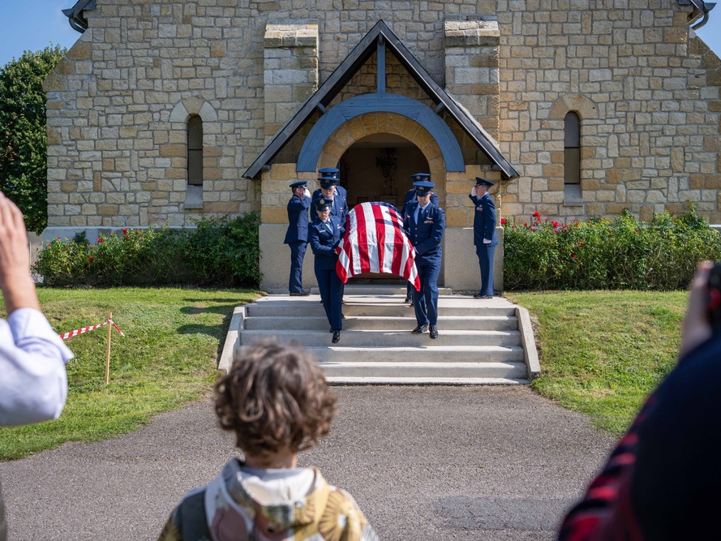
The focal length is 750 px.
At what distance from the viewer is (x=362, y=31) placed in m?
15.3

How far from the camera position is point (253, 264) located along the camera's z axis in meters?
14.3

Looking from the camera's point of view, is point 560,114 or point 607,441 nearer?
point 607,441

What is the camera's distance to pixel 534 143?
15211 millimetres

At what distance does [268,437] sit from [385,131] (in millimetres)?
12012

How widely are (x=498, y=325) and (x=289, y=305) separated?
3.17 metres

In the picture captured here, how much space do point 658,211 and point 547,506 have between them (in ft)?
37.4

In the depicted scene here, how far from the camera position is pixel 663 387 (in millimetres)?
1132

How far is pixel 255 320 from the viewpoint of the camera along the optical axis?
11.1m

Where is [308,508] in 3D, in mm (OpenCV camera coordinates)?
(-137, 630, 1997)

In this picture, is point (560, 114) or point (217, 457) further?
point (560, 114)

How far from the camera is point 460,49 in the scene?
47.8 ft

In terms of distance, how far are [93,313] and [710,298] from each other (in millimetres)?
10794

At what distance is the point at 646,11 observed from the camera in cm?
1506

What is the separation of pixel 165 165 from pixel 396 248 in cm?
701

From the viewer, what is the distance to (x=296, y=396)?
77.5 inches

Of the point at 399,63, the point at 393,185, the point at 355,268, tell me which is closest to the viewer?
the point at 355,268

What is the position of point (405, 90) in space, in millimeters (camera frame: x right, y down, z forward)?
(831, -3291, 13775)

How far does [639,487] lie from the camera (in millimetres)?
1101

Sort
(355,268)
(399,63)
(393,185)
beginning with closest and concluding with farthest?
(355,268)
(399,63)
(393,185)

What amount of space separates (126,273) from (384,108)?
19.6 ft

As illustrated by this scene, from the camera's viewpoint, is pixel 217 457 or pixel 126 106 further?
pixel 126 106

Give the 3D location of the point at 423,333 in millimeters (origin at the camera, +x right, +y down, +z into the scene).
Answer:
(894, 893, 10632)
